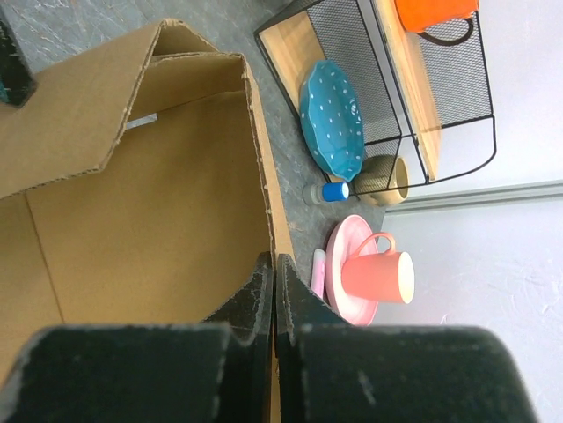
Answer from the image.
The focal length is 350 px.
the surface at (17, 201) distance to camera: 196 mm.
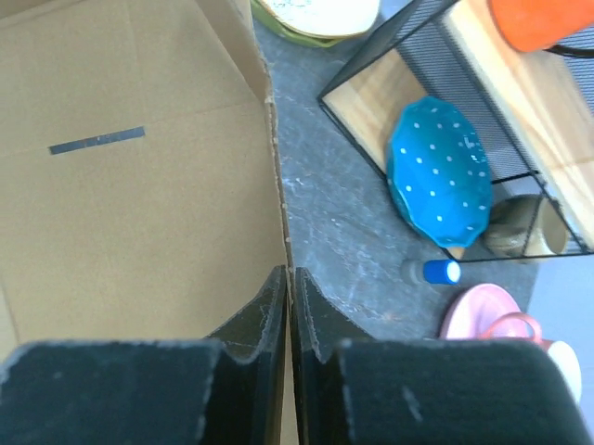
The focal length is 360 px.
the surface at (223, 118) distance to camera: 158 mm.
